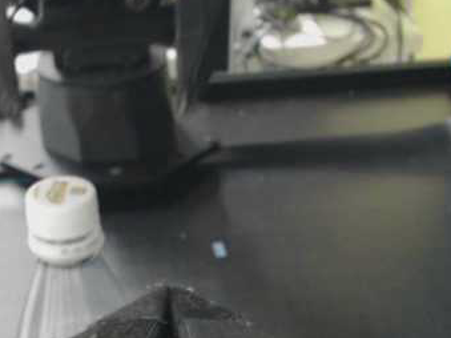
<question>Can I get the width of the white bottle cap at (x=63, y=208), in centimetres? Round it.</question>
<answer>3cm</answer>
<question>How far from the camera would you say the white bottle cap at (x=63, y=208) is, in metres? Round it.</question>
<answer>0.36m</answer>
